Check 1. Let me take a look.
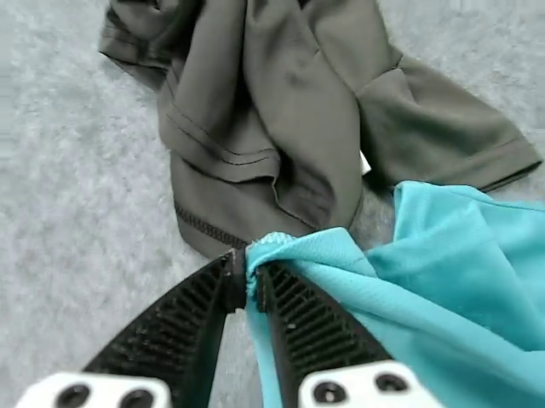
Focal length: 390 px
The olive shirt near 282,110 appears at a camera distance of 198 mm.
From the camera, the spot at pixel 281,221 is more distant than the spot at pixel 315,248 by 67 mm.
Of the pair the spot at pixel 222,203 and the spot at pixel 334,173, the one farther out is the spot at pixel 222,203.
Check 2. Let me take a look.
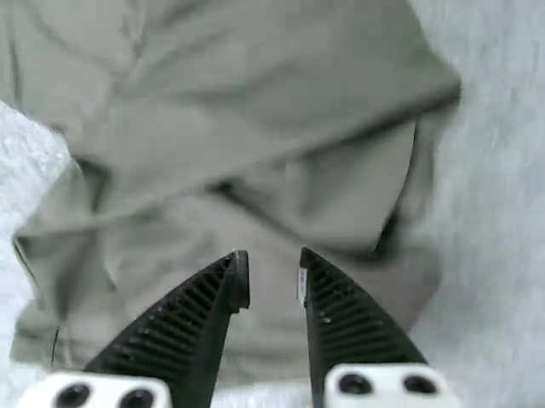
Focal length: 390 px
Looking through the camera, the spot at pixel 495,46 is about 213 mm away.
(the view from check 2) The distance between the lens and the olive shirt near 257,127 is 226 mm.
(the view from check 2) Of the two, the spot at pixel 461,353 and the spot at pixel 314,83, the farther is the spot at pixel 461,353.
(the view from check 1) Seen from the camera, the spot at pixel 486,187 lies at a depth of 206 mm.
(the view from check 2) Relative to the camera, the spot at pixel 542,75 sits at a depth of 215 mm.
